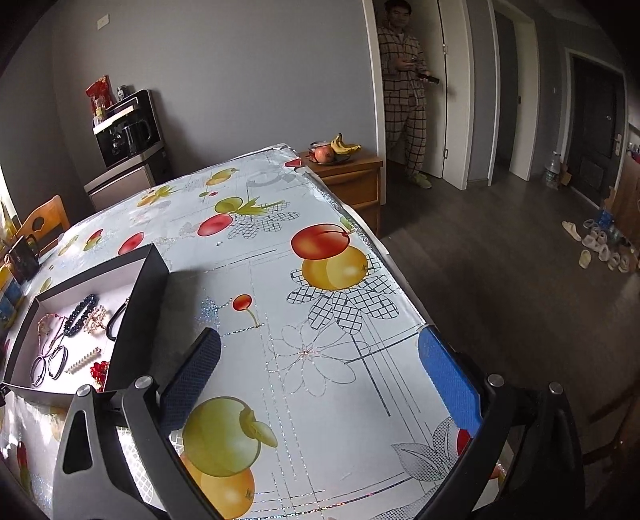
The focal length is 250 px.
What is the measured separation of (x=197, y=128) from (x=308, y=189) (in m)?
1.19

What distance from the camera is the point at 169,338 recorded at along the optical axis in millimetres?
175

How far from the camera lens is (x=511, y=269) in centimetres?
108.0

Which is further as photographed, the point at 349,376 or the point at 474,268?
the point at 474,268

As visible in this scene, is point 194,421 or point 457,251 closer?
point 194,421

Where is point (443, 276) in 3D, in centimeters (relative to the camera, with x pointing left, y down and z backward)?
(-64.0, 6.9, -113.1)

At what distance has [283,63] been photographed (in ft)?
3.29

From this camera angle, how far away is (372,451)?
0.10 meters

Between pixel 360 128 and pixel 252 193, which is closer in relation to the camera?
pixel 252 193

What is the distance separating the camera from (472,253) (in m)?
1.22

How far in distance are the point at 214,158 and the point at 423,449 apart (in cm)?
149.5

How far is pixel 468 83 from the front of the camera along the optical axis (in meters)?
1.26

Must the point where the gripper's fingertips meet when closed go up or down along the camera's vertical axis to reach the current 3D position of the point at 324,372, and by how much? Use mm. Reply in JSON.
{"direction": "down", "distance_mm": 33}

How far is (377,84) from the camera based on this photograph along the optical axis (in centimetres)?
118.6

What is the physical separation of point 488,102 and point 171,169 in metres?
2.44

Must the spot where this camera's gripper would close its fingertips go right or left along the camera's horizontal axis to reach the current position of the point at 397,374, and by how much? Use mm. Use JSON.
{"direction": "right", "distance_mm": 48}

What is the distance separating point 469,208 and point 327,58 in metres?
1.44

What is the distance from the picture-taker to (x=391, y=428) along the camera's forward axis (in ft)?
0.36

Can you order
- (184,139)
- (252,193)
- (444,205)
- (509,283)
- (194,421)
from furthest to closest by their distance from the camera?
(444,205) → (184,139) → (509,283) → (252,193) → (194,421)

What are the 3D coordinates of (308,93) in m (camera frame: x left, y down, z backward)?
(0.051, -0.954, -1.157)

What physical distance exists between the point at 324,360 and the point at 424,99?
7.046ft

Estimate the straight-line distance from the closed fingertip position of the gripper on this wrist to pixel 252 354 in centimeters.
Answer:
6.2

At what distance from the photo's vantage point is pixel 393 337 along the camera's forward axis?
157 mm

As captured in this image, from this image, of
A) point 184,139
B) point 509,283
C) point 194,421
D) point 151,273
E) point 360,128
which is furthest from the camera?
point 360,128

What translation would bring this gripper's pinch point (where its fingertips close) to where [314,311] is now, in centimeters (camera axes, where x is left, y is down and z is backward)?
(0.3, 0.0, -5.3)

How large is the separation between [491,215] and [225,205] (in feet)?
6.13

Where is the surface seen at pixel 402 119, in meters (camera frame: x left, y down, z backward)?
(-0.666, -1.120, -1.618)
